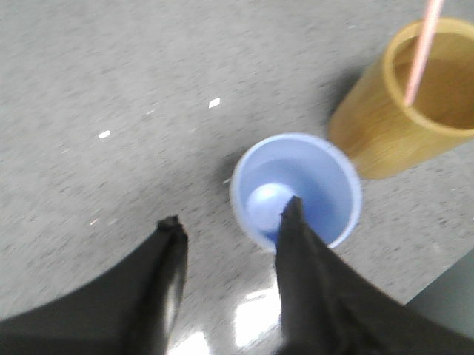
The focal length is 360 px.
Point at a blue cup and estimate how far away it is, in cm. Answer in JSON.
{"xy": [286, 166], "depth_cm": 28.1}
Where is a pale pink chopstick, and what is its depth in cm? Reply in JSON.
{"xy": [425, 42], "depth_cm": 22.3}
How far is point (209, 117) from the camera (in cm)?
34.4
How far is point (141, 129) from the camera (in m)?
0.339
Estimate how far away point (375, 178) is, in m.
0.321
